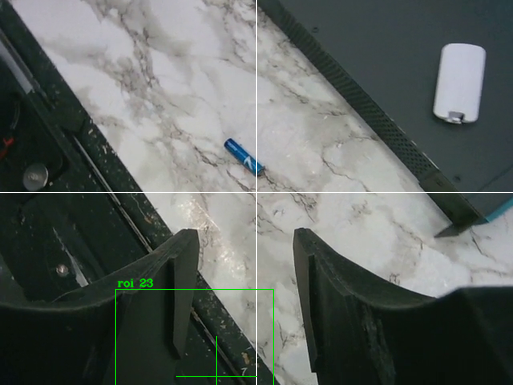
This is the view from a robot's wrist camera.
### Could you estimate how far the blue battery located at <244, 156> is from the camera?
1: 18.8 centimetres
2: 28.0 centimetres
2

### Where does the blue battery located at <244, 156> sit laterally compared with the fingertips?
0.6 centimetres left

